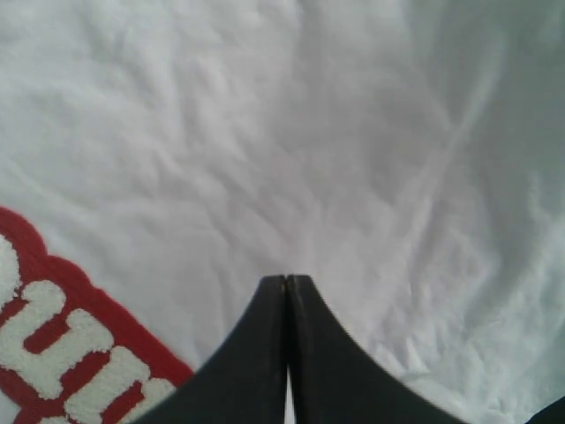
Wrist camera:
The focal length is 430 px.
<question>So how far away from us is the surface at (182, 261) in this picture?</question>
<answer>21.4 centimeters.</answer>
<question>Camera-to-surface at (526, 38) range?</question>
<answer>23.4 centimeters.</answer>
<question>What's the range from the camera to the surface at (270, 315)?</question>
<answer>9.3 centimeters.</answer>
<question>the depth at the surface at (274, 16)?</question>
<answer>20.4 centimeters.</answer>
<question>What's the depth of the surface at (410, 54) in this frame?</question>
<answer>22.1 centimeters.</answer>
